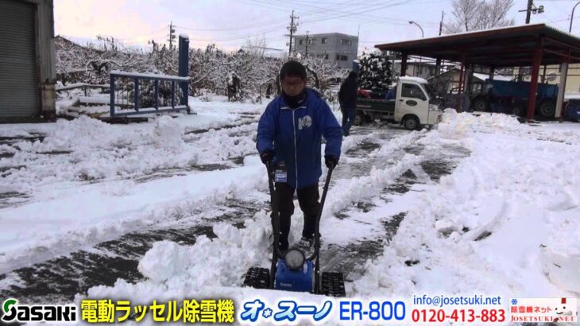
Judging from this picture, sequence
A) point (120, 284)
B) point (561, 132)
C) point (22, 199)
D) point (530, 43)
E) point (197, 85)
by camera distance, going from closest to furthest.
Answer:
point (120, 284)
point (22, 199)
point (561, 132)
point (530, 43)
point (197, 85)

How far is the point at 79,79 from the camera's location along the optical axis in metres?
21.5

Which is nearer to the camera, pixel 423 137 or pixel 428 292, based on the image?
pixel 428 292

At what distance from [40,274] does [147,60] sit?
21200 millimetres

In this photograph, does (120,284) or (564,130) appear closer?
(120,284)

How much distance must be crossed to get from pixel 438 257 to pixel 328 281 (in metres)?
1.40

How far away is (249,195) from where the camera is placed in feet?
19.1

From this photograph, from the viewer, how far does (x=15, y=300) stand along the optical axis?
2979 millimetres

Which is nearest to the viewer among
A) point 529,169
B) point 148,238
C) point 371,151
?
point 148,238

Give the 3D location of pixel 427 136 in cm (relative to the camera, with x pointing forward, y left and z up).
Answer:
(1312, -436, 84)

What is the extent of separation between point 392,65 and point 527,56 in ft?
26.6

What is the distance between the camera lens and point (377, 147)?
10570 millimetres

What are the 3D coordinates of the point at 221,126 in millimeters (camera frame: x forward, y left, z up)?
(12586, 2085, 1097)

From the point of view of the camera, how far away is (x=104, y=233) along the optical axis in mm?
4172

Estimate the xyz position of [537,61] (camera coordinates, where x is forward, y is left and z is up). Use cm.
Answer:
(1786, -1066, 436)

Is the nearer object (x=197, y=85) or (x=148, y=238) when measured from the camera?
(x=148, y=238)

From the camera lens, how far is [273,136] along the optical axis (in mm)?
3461

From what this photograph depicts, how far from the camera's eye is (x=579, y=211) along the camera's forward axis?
5367 mm

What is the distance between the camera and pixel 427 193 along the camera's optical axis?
20.7 feet

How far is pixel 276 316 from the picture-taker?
8.07 feet

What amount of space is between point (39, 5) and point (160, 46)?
45.2 feet

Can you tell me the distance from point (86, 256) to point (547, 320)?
3.75m

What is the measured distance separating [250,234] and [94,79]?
20.2m
